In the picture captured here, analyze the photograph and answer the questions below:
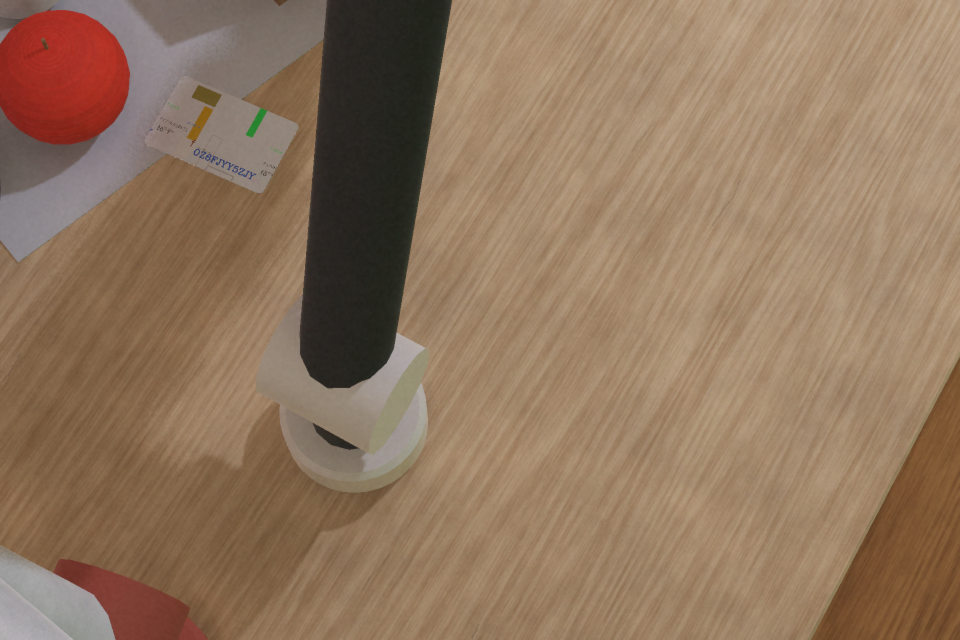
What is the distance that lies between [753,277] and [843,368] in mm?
79

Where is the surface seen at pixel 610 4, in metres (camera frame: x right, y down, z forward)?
(0.086, -0.209, 1.159)

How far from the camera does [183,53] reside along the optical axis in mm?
1147

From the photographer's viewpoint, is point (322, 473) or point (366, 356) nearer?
point (366, 356)

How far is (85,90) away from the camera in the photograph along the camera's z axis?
1065 mm

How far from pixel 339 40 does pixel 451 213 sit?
397mm

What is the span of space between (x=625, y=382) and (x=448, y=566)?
0.513 ft

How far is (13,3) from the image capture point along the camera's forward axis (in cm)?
113.0

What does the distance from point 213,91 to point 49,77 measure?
11.7cm

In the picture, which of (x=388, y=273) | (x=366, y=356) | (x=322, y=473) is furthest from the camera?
(x=322, y=473)

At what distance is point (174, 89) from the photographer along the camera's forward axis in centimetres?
113.7

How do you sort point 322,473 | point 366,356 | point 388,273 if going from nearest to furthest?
1. point 388,273
2. point 366,356
3. point 322,473

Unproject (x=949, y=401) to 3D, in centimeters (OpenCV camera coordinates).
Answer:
(52.9, 9.2, 197.6)

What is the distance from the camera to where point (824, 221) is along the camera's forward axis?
1.11 meters

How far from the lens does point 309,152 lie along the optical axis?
1.12 metres

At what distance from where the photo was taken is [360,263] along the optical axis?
0.83 meters

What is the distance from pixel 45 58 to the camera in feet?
3.48

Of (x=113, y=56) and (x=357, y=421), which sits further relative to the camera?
(x=113, y=56)

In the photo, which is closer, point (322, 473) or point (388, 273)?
point (388, 273)

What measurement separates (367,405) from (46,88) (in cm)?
30.4

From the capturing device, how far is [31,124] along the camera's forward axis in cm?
107.4

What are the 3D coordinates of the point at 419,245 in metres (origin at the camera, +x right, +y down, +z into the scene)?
(-0.038, -0.047, 1.102)

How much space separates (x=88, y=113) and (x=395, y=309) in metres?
0.30
